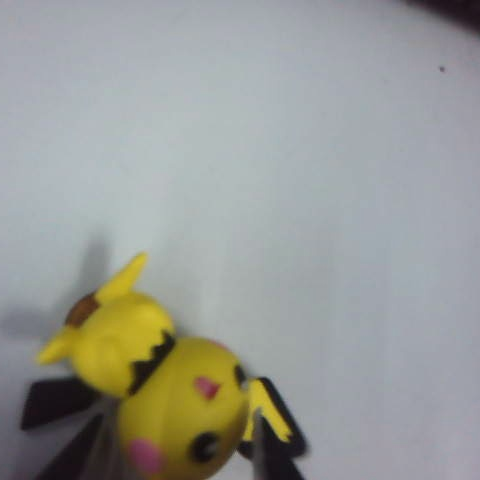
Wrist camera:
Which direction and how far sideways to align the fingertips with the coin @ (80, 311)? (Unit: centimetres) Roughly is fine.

left: 2

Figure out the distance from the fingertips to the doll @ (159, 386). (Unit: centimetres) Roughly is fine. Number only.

1

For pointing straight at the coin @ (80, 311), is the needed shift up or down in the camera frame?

up

